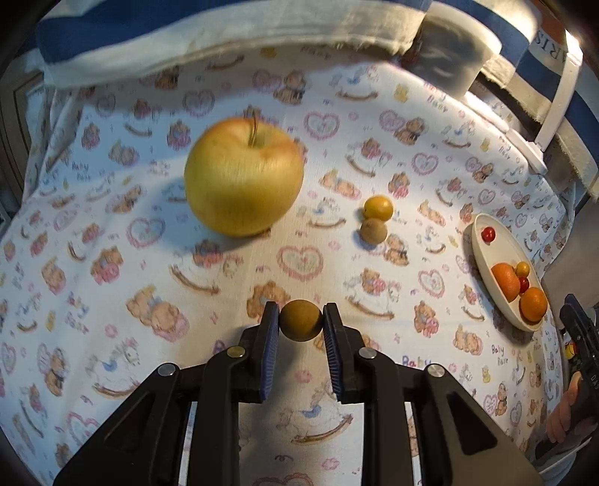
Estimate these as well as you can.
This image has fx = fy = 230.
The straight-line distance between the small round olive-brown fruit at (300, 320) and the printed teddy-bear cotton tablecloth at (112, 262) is 5.9 inches.
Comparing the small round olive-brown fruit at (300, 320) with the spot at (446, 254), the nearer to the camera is the small round olive-brown fruit at (300, 320).
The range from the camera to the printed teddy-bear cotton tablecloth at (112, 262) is 5.3 inches.
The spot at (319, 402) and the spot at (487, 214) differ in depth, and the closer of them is the spot at (319, 402).
